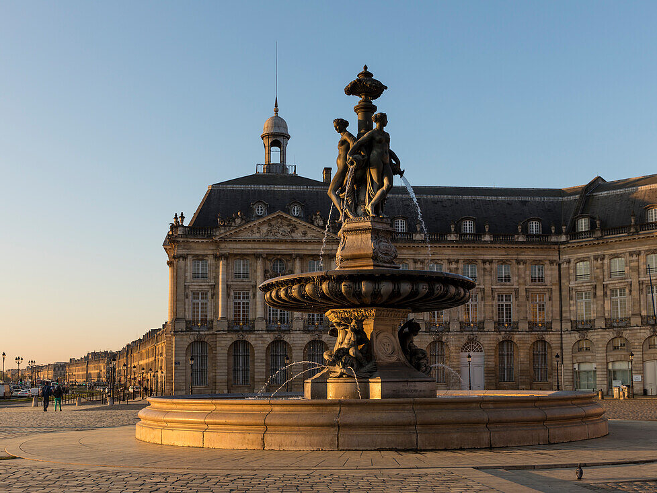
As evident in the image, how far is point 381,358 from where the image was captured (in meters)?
17.2

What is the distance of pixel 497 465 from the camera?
38.9 feet

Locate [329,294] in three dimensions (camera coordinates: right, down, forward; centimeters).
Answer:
(3, 99, 1659)

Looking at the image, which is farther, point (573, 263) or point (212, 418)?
point (573, 263)

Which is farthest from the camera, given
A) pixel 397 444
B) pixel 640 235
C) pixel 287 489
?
pixel 640 235

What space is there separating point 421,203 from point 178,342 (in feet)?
74.5

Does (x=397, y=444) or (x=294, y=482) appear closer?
(x=294, y=482)

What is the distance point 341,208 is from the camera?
18.5m

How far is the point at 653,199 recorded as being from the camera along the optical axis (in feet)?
203

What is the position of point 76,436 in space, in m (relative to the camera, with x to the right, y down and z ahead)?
(-5.73, 4.32, 18.53)

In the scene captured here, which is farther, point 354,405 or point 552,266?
point 552,266

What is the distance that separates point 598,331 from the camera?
6166 centimetres

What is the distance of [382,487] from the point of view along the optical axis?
1026 centimetres

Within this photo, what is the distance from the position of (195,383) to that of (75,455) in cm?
4972

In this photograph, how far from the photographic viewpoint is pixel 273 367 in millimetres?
63267

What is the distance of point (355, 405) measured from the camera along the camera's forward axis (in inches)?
545

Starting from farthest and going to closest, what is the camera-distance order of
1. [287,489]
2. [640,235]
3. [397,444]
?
1. [640,235]
2. [397,444]
3. [287,489]

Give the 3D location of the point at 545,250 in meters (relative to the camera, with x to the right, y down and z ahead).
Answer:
(17.37, 0.32, 64.64)

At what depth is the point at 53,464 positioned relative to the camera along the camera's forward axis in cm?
1311

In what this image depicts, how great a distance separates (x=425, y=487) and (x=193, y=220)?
5687 centimetres

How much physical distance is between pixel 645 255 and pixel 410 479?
178ft

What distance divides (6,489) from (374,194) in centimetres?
1005

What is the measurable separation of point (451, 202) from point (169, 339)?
25.8 m
